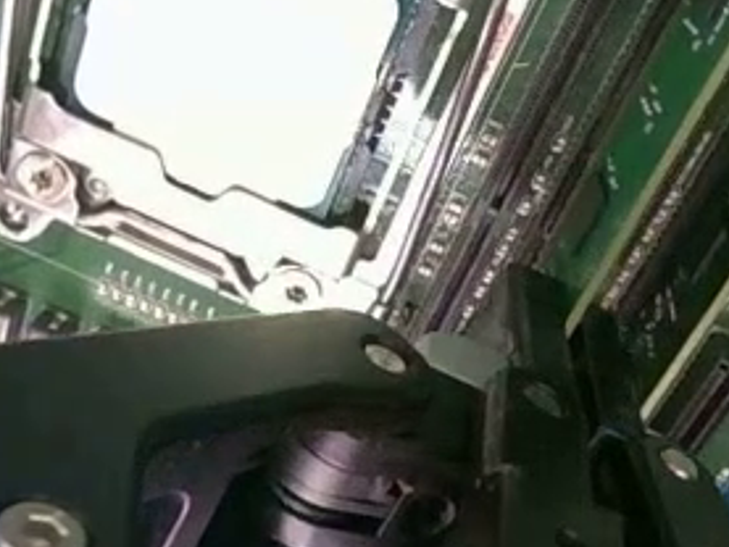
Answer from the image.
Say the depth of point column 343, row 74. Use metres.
Approximately 0.165 m.
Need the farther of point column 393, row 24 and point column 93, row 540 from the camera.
Point column 393, row 24.
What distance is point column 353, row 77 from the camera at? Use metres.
Approximately 0.165 m.
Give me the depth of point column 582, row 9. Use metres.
Approximately 0.159 m.
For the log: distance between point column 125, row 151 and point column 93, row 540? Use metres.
Approximately 0.113 m.
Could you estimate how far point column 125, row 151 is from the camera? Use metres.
Approximately 0.177 m.
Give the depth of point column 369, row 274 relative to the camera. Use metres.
Approximately 0.182 m.
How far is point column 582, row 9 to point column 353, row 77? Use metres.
Approximately 0.036 m.
